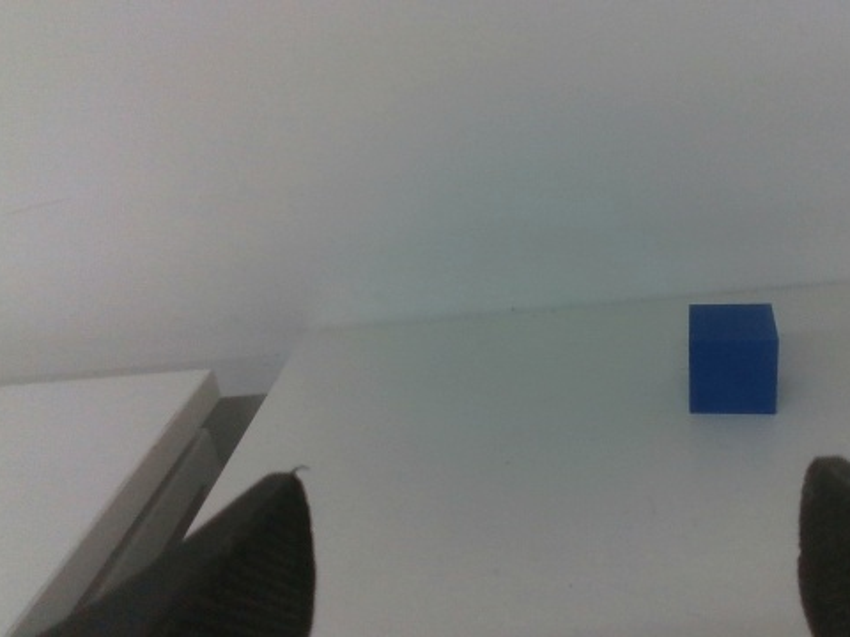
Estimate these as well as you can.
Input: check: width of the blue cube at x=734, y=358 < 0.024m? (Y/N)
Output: N
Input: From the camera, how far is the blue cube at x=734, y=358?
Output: 0.471m
